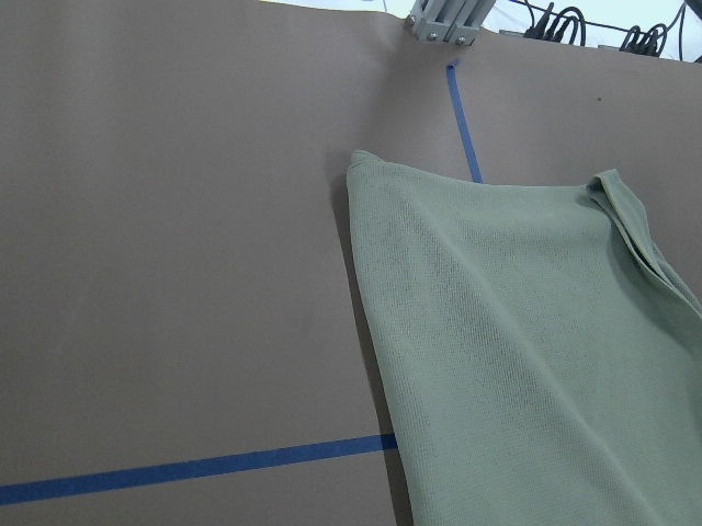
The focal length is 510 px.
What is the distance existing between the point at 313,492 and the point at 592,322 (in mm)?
276

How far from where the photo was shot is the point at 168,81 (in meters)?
0.413

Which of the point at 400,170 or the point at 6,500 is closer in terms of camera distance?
the point at 6,500

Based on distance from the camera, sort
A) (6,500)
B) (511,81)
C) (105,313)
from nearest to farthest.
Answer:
(6,500) < (105,313) < (511,81)

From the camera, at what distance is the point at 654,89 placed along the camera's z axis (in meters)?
0.604

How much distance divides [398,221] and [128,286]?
0.210 meters

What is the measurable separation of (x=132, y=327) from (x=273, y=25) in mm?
305

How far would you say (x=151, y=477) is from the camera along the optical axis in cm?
30.1

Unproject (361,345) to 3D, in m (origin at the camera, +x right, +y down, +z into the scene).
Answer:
(0.007, 0.058, 0.373)

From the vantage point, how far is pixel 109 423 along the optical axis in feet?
1.002

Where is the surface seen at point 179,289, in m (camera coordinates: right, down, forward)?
(-0.118, 0.016, 0.349)

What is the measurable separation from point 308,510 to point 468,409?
13.2 cm

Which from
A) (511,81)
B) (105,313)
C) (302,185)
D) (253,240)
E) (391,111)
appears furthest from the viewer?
(511,81)

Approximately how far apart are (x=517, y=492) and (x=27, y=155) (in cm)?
41.6

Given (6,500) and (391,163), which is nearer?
(6,500)

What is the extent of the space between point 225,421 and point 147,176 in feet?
0.610

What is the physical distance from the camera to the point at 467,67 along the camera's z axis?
0.523m

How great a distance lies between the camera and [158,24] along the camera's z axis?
0.434m

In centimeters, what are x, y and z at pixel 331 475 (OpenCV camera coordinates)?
(-1.3, 13.5, 33.0)

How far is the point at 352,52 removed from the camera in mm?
485

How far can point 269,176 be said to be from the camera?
405mm

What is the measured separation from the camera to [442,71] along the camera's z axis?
510 mm

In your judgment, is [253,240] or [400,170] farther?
[400,170]
